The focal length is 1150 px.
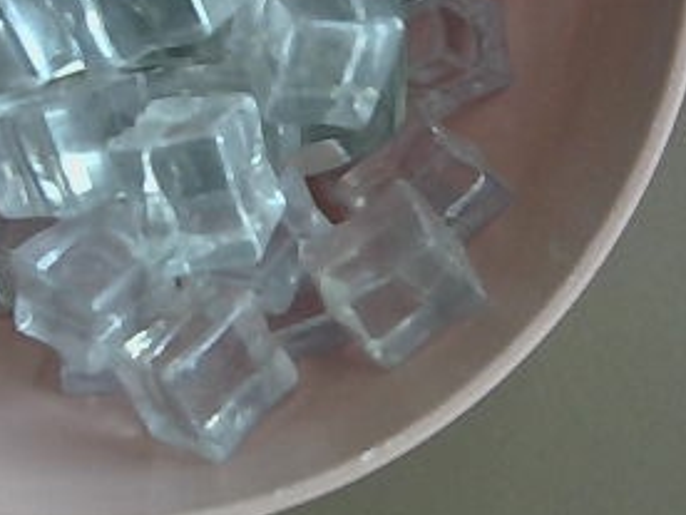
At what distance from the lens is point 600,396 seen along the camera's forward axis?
294 millimetres

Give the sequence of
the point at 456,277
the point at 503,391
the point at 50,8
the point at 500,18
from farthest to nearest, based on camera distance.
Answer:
the point at 503,391
the point at 500,18
the point at 456,277
the point at 50,8

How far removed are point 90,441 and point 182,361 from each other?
30 millimetres

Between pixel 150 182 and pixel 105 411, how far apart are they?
0.055 m

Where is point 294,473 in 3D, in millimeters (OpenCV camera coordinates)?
(-8, 36, 192)

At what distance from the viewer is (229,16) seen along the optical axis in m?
0.183

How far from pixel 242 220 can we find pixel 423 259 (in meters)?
0.035

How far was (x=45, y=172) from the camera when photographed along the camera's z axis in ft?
0.623

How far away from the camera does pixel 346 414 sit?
20.4 cm

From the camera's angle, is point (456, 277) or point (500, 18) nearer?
point (456, 277)

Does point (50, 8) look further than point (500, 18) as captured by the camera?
No

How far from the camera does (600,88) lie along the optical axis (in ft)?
0.674

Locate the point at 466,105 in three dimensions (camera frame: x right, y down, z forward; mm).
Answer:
(25, -31, 237)

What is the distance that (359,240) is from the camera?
208 mm

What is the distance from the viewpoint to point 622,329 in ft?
0.957

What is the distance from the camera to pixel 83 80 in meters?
0.187

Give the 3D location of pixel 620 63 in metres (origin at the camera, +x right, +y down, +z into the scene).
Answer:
(0.048, -0.033, 0.201)

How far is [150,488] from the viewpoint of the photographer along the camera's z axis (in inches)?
7.78

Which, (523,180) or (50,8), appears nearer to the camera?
(50,8)

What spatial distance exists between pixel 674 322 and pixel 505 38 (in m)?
0.097

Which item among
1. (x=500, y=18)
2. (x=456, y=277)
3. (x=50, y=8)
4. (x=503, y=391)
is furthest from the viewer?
(x=503, y=391)

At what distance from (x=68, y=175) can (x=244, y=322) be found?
41 mm

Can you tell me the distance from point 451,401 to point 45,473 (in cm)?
7.3
